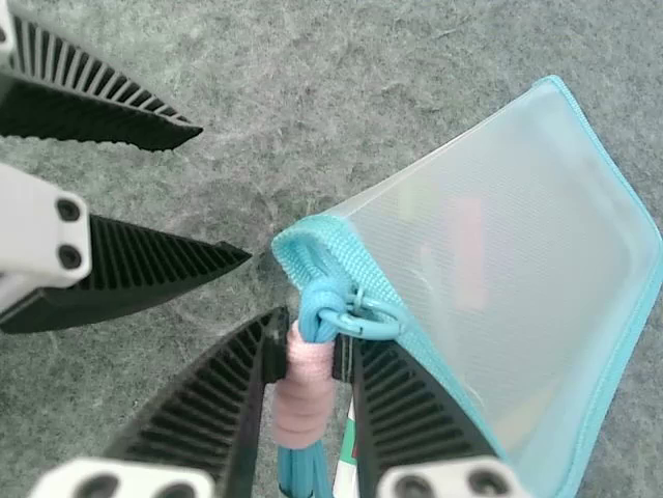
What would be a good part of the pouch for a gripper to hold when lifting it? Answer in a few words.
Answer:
The cord strap at its corner.
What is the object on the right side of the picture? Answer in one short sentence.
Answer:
It is a translucent mesh pouch with light blue edging.
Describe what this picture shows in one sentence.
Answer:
Black ribbed gripper fingers close around the pink-wrapped part of a blue cord attached to a translucent pouch with light blue trim, on a grey felt-like surface, with two more dark ribbed fingers at the left.
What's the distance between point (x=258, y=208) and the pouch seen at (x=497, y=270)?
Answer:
about 5.3 in
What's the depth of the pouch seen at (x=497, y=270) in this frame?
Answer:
about 10.1 in
